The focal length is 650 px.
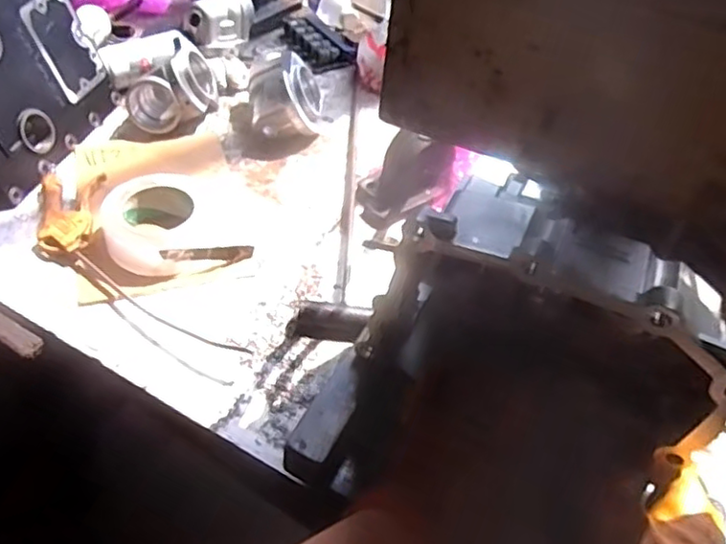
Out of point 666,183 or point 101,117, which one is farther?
point 101,117

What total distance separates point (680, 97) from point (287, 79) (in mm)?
622

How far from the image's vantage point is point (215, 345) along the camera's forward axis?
0.624 meters

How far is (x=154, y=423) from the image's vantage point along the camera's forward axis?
0.948 m

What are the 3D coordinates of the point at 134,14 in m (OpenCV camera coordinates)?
(-0.403, -0.454, 1.105)

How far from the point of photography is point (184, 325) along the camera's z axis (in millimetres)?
635

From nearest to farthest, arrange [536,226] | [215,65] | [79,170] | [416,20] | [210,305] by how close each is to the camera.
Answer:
[416,20], [536,226], [210,305], [79,170], [215,65]

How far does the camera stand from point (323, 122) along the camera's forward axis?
35.13 inches

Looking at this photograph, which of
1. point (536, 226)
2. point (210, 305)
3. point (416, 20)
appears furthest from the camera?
point (210, 305)

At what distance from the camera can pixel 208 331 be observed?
2.080 ft

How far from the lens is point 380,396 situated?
522 millimetres

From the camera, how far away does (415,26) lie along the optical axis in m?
0.276

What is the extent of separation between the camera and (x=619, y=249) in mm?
449

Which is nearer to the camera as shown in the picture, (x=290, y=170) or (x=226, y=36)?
(x=290, y=170)

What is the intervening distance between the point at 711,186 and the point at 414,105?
5.09 inches

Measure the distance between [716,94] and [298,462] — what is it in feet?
1.266

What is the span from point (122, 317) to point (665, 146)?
522 mm

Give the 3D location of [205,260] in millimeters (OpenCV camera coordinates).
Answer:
(-171, -13, 694)

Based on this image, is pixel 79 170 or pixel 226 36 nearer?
pixel 79 170

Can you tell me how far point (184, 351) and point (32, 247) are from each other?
0.232m

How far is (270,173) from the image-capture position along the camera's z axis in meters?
0.825

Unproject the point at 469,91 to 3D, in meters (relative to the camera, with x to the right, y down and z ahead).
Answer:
(0.047, -0.080, 0.287)

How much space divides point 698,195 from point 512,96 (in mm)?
86
